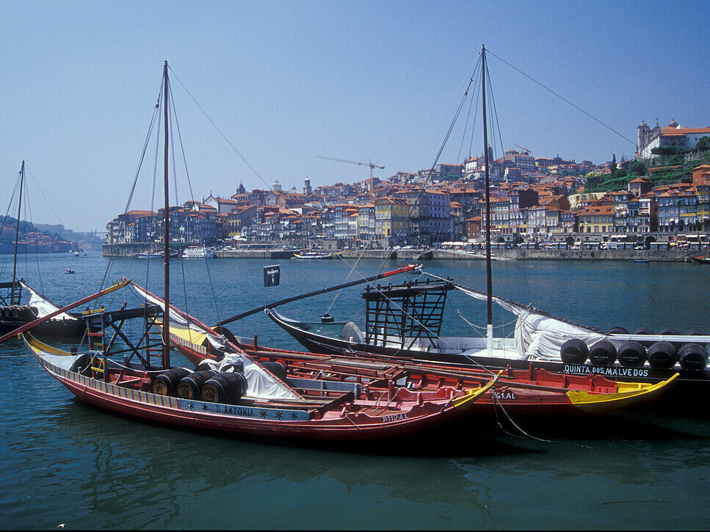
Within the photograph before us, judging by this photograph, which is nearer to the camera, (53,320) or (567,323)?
(567,323)

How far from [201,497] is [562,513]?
224 inches

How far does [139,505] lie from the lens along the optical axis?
8.89m

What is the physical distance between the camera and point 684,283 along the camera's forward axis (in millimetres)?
44345

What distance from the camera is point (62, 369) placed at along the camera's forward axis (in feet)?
46.1

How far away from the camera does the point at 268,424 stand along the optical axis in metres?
10.7

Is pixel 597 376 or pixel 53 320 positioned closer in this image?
pixel 597 376

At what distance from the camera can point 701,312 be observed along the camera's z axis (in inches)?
1185

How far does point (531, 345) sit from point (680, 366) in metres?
3.34

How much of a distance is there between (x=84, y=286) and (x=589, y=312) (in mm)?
45909

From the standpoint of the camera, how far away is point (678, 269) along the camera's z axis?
5780cm

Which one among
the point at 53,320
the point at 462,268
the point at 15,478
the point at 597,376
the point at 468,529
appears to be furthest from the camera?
the point at 462,268

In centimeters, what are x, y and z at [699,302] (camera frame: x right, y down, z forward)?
(2125, 227, 3367)

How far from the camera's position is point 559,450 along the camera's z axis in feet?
34.7

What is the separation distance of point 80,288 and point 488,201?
4680cm

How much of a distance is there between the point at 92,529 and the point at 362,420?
4639mm

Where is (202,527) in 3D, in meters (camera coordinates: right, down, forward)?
(-2.24, 3.84, 8.11)

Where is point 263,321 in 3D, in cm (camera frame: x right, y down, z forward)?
(-471, 287, 2837)

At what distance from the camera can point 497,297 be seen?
1608 cm

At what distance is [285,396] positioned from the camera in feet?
38.0

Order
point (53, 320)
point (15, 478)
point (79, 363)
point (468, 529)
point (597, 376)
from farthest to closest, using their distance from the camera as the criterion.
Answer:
point (53, 320)
point (79, 363)
point (597, 376)
point (15, 478)
point (468, 529)

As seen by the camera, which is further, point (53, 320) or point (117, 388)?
point (53, 320)

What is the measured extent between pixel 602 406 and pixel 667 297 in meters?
30.1
